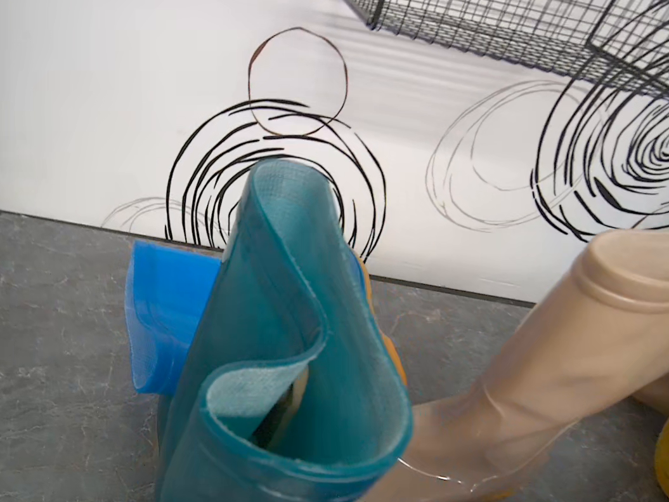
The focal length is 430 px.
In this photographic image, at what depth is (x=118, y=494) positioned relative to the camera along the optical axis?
0.30 meters

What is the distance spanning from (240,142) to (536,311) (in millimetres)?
396

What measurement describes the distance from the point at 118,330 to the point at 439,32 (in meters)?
0.46

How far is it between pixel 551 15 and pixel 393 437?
1.767 feet

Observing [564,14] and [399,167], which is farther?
[399,167]

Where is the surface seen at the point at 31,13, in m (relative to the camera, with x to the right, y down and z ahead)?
(-0.337, -0.250, 0.432)

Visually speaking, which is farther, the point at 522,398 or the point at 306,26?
the point at 306,26

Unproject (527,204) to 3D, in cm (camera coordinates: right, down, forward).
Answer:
(25.2, -5.5, 67.6)

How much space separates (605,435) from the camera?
562mm

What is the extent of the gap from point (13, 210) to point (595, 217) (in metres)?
0.82

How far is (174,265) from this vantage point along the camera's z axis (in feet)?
1.20

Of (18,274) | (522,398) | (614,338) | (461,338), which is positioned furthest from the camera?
(461,338)

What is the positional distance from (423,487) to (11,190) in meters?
0.60

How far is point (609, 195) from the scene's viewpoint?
68.7 cm

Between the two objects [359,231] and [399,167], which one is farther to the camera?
[359,231]

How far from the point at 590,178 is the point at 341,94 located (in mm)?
353

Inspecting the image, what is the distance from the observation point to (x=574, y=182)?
26.32 inches

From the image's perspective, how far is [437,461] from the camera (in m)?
0.37

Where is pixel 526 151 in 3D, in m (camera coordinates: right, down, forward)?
(0.231, -0.114, 0.632)

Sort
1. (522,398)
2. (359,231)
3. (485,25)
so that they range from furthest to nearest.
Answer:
(359,231)
(485,25)
(522,398)

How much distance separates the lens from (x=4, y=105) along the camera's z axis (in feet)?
1.54

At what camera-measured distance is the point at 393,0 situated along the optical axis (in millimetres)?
499

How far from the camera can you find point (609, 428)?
1.885 ft
